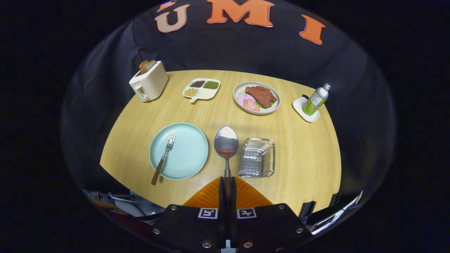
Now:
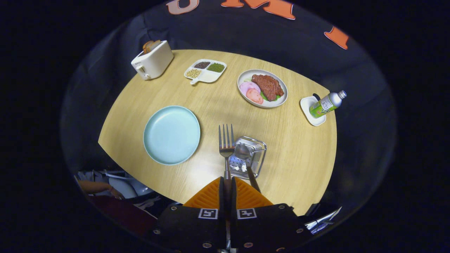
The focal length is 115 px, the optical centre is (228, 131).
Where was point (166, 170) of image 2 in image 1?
[177, 185]
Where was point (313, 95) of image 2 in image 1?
[302, 96]
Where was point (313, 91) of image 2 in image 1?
[301, 93]
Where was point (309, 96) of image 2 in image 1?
[299, 98]
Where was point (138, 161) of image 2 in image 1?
[145, 179]
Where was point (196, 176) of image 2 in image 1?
hidden
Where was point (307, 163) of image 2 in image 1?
[314, 157]
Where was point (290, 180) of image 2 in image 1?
[304, 176]
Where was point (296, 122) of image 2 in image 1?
[294, 122]
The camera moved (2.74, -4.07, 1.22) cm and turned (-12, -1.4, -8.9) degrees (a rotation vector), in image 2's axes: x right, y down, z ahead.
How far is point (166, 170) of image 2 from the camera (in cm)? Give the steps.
Match in image 1: (177, 185)
Lens distortion: too large to triangulate
Depth by eye ≈ 30.6 cm
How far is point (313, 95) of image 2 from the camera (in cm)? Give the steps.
Match in image 1: (302, 96)
Lens distortion: too large to triangulate
Depth by eye ≈ 41.4 cm
